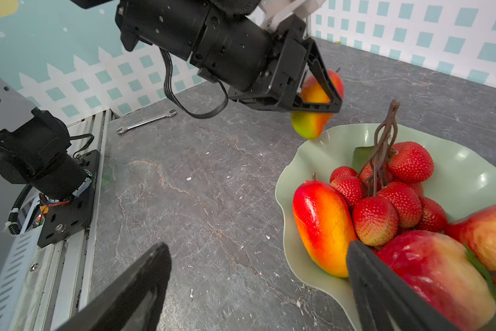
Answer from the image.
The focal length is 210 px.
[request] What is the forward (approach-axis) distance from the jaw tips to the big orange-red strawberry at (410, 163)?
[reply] 10.8cm.
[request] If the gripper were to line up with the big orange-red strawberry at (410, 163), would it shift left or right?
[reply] Right.
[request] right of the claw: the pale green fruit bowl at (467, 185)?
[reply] Yes.
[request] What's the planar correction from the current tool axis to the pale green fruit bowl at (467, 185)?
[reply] Right by 22.2cm, down by 4.9cm.
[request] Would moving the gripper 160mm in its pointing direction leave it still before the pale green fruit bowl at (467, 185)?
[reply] No.
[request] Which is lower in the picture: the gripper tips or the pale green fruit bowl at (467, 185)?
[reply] The gripper tips.
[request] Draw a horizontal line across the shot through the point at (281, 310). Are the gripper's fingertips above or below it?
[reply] Above.
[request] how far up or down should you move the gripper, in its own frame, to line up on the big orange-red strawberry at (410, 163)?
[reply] Down by 2.4cm.
